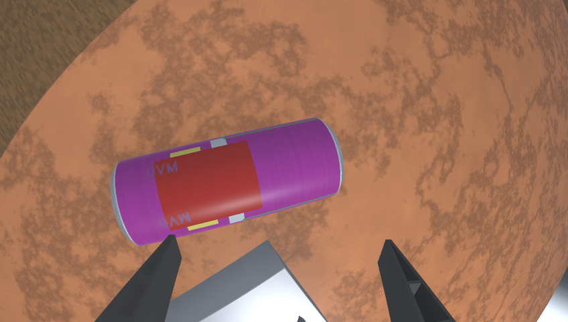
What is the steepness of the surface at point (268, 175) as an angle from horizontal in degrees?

6

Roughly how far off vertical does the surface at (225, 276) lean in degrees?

0

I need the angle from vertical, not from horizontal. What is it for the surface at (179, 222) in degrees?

65

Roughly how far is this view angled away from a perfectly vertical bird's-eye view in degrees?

18

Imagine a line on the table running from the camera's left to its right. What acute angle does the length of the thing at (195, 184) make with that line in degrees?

11

